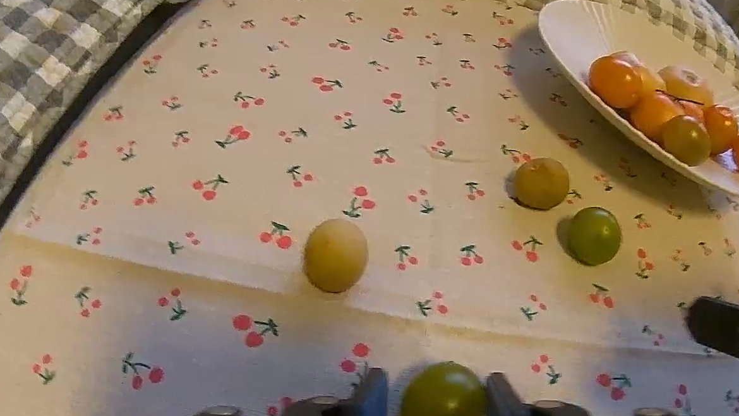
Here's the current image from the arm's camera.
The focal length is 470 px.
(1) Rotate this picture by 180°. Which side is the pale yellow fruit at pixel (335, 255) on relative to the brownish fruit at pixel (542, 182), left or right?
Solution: Right.
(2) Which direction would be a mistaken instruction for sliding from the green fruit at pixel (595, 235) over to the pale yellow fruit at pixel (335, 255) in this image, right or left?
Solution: Right.
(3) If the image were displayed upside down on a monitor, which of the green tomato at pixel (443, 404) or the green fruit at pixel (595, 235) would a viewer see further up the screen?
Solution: The green tomato.
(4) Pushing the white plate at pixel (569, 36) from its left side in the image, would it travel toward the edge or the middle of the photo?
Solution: The edge.
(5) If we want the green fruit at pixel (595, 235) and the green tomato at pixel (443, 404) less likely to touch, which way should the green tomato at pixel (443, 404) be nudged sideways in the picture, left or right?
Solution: Left.
